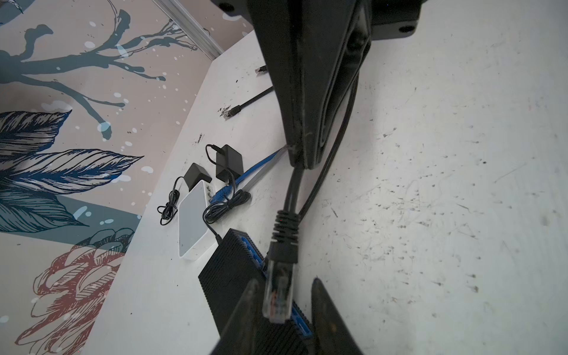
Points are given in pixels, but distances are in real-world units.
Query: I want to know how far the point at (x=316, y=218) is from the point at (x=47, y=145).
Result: The distance is about 22.8 inches.
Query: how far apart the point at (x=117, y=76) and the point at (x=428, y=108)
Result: approx 27.0 inches
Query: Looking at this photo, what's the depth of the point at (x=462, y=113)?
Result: Around 6.4 inches.
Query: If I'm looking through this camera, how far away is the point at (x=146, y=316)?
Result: Looks like 12.1 inches.
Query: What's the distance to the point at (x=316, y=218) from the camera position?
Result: Approximately 8.0 inches.
